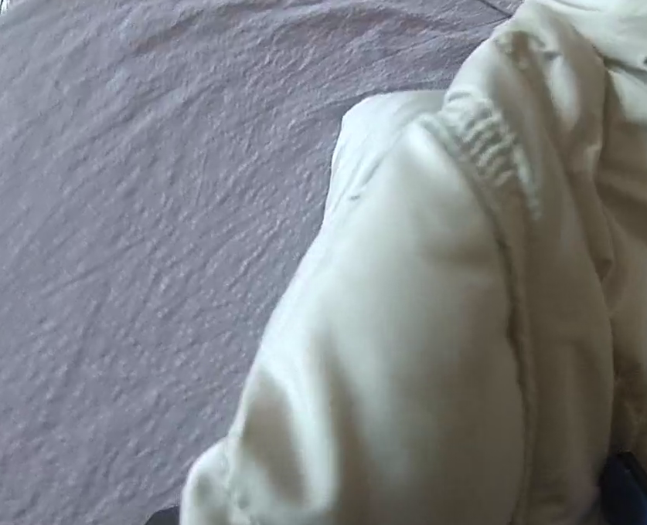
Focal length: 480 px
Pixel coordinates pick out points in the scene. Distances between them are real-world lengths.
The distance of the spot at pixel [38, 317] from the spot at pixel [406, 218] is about 11.4 cm.
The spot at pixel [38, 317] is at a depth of 12.4 cm.
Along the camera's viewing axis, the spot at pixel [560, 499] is 7.7 cm out.
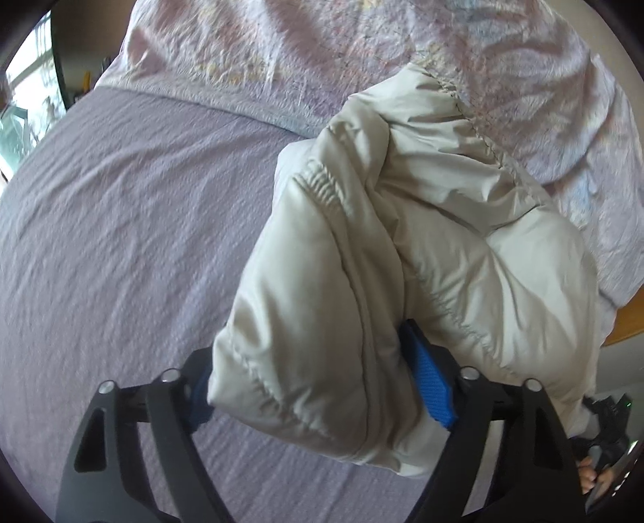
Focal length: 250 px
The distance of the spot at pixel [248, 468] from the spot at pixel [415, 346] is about 11.8 cm.
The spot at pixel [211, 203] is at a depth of 14.9 cm.
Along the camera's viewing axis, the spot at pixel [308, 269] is 8.0 cm out.
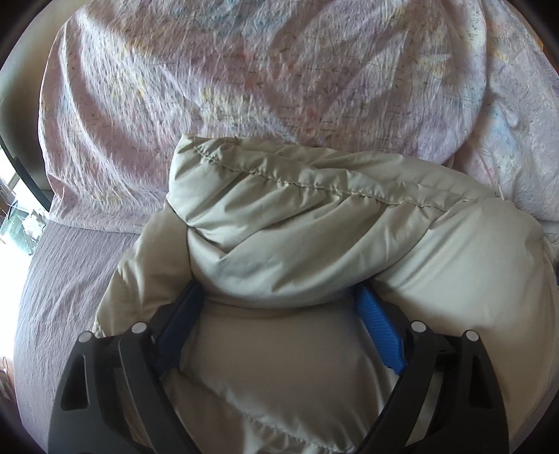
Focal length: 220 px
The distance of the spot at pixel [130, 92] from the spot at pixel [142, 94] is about 2.1 cm.
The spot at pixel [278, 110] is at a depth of 17.8 cm.
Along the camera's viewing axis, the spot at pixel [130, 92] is 16.2 cm out.
